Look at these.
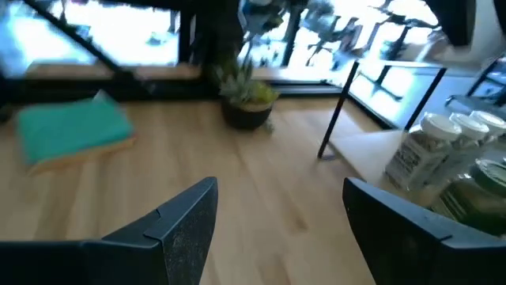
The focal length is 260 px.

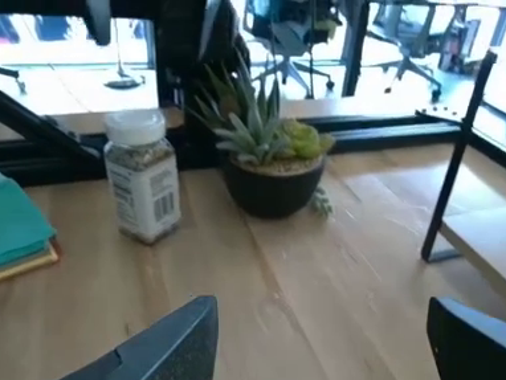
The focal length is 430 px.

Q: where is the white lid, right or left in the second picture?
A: left
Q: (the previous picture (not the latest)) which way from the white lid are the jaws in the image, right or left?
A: left
